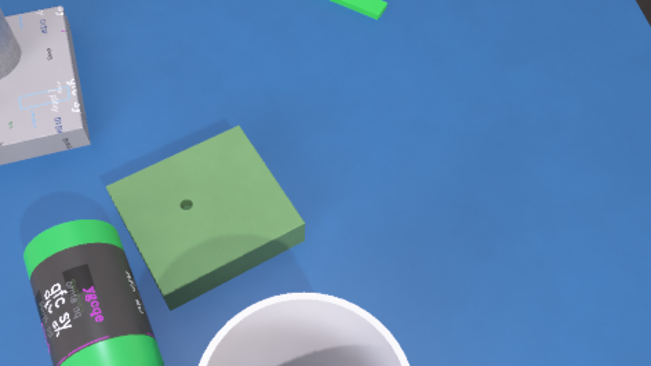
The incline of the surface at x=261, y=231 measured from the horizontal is 0°.
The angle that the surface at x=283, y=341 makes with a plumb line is 4°.
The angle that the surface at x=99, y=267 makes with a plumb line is 59°.
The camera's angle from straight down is 32°.
